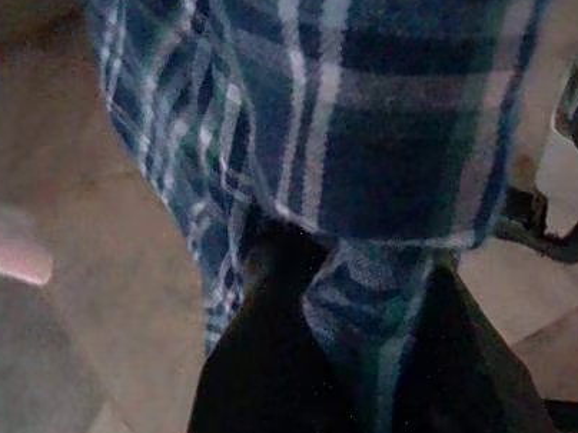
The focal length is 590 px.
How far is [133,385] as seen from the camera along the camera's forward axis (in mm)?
716

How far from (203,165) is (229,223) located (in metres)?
0.018

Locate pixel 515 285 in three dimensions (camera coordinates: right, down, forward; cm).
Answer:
(26.6, 8.1, 67.5)

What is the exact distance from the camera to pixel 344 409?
61mm

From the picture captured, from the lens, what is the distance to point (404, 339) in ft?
0.201

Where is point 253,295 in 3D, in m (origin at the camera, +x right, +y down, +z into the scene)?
(-0.004, 0.009, 0.070)

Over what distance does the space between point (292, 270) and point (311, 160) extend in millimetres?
17

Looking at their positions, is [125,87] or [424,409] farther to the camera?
[125,87]

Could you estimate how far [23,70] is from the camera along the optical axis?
2.767 ft

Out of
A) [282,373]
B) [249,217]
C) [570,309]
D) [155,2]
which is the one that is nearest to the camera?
[282,373]

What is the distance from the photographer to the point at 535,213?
2.071 feet

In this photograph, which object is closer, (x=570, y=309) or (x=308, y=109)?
(x=308, y=109)

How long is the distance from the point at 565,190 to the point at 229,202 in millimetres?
502

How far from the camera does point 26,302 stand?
0.748 meters

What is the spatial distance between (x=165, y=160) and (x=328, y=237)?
85 millimetres

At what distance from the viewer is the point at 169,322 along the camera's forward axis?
2.382 ft

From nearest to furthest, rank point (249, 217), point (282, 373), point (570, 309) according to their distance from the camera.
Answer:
point (282, 373), point (249, 217), point (570, 309)

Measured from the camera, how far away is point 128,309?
734 millimetres

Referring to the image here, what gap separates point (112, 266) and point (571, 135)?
556 millimetres

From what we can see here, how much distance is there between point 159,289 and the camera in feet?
2.412

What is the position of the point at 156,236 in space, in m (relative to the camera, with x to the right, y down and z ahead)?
(-0.171, 0.026, 0.751)
